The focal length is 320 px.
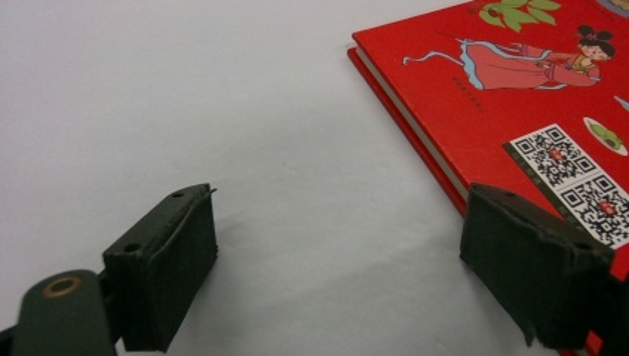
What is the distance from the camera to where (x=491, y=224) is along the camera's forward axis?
0.075 meters

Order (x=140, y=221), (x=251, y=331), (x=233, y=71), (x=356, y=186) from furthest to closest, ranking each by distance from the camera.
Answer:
1. (x=233, y=71)
2. (x=356, y=186)
3. (x=251, y=331)
4. (x=140, y=221)

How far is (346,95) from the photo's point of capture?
5.27 inches

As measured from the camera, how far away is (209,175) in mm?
115

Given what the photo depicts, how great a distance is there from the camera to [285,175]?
116 millimetres

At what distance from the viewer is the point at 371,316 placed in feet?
0.309

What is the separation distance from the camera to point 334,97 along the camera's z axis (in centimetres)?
13.3

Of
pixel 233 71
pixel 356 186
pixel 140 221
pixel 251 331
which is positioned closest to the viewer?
pixel 140 221

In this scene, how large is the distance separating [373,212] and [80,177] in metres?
0.103

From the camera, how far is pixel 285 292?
0.318 ft

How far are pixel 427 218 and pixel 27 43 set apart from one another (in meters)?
0.186

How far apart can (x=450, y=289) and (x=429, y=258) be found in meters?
0.011

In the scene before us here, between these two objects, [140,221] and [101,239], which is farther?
[101,239]

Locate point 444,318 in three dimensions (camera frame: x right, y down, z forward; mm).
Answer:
(38, 41, 94)

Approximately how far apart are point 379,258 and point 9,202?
0.408 ft

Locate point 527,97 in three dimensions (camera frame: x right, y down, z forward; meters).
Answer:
(0.079, -0.030, 0.119)

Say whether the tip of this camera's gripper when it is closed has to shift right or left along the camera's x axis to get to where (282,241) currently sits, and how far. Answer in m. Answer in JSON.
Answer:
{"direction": "left", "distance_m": 0.020}

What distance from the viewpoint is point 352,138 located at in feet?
0.406

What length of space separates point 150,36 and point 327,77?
85 mm

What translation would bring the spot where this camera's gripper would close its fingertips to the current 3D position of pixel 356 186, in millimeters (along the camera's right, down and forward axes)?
(5, -5, 1)

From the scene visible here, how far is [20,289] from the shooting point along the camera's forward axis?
95 mm

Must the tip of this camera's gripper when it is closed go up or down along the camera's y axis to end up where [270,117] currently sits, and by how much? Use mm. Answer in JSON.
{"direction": "up", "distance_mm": 31}

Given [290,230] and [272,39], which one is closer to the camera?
[290,230]

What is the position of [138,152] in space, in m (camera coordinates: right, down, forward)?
(-0.065, -0.010, 0.119)

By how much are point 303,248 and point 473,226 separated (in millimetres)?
50

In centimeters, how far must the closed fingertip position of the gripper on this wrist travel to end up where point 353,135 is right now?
2.7

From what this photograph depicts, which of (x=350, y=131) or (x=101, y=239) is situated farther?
(x=350, y=131)
